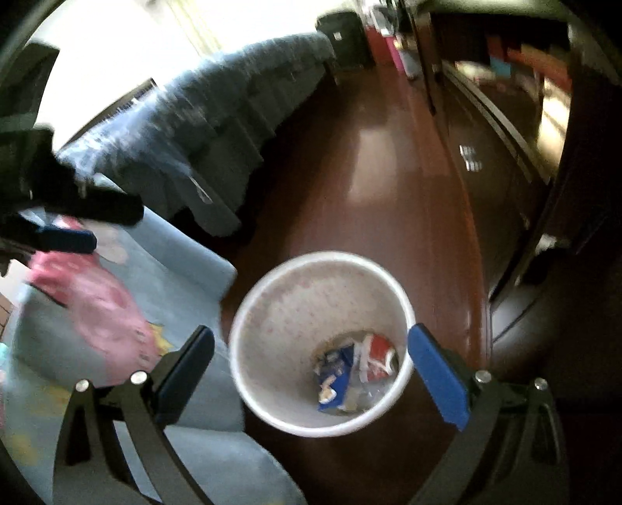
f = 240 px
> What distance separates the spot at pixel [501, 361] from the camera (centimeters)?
Roughly 25.5 cm
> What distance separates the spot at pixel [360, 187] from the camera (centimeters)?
Roughly 75.6 cm
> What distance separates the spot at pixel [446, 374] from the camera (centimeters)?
Roughly 6.8 cm
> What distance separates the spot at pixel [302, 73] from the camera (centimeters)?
Roughly 101.2 cm
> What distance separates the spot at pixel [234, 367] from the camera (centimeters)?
Roughly 25.8 cm
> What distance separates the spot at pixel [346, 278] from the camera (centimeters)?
Roughly 32.8 cm
